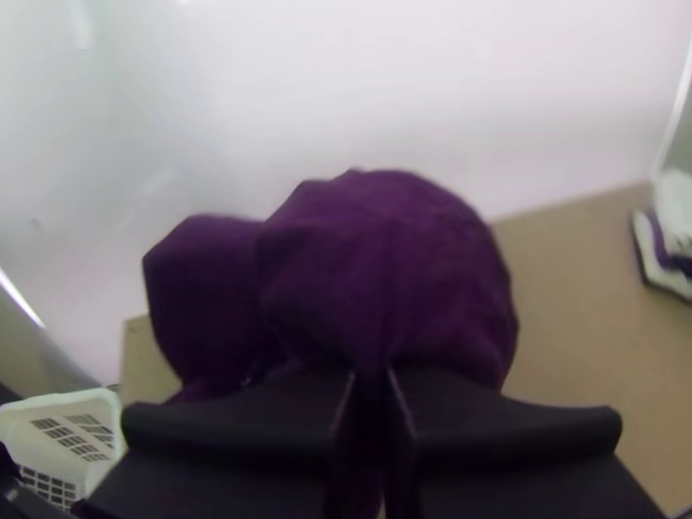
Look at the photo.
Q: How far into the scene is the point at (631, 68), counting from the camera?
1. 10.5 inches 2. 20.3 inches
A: 2. 20.3 inches
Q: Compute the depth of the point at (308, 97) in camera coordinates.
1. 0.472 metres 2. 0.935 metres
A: 1. 0.472 metres
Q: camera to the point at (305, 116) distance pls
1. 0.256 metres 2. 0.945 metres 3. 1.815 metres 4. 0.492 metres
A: 4. 0.492 metres
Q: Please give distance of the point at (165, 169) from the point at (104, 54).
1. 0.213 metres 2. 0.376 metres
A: 1. 0.213 metres
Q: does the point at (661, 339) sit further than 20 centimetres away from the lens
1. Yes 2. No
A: 1. Yes
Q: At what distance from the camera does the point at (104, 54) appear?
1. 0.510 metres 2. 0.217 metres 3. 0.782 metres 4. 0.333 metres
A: 4. 0.333 metres
